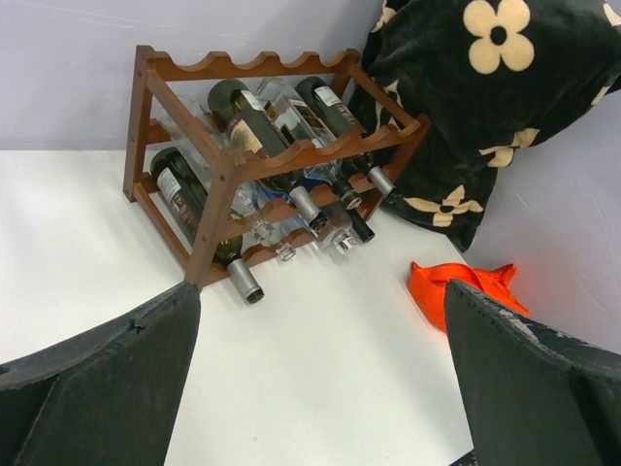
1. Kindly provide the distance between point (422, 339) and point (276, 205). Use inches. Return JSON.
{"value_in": 14.5}
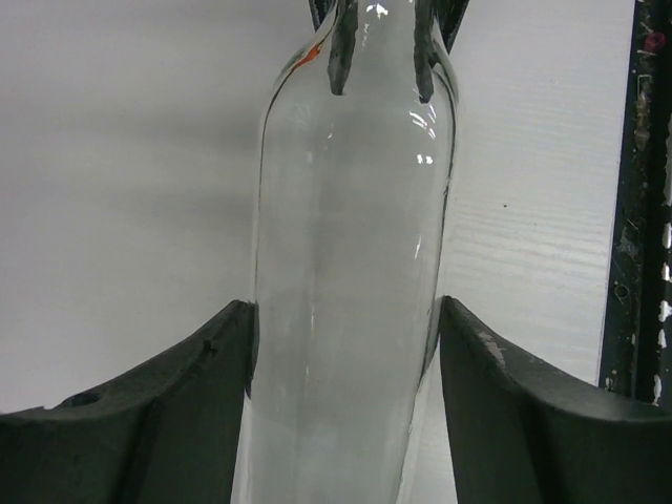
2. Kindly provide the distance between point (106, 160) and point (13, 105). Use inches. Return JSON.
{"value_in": 2.7}
